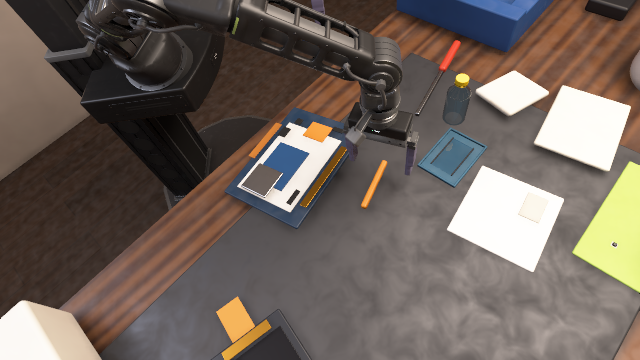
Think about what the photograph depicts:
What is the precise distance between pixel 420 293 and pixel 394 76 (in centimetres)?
40.7

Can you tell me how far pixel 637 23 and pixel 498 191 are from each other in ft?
2.235

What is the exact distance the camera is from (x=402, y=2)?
3.731 ft

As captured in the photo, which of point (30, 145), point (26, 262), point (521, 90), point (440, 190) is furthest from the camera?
point (30, 145)

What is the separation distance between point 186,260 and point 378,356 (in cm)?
45.1

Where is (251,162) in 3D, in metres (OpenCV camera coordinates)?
(-0.169, -0.043, 0.941)

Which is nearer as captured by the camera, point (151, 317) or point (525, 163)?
point (151, 317)

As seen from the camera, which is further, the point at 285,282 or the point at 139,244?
the point at 139,244

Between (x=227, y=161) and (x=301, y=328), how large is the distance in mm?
458

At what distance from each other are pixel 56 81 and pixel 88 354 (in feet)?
6.003

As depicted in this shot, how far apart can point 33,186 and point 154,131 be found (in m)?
1.297

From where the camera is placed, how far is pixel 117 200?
6.186ft

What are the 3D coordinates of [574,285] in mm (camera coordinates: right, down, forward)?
(460, 191, 691)

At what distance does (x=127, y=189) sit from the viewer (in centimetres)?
191.3

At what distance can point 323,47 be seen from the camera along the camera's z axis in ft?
1.735

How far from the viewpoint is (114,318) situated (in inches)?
31.25

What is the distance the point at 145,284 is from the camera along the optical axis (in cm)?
82.4

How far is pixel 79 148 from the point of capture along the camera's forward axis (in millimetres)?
2112

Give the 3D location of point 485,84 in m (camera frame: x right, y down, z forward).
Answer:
(0.426, -0.246, 0.982)

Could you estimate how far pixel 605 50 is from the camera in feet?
3.230

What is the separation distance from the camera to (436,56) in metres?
1.059

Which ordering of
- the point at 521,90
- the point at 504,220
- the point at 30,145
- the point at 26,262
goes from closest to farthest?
the point at 504,220 → the point at 521,90 → the point at 26,262 → the point at 30,145

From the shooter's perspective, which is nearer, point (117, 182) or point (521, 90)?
point (521, 90)
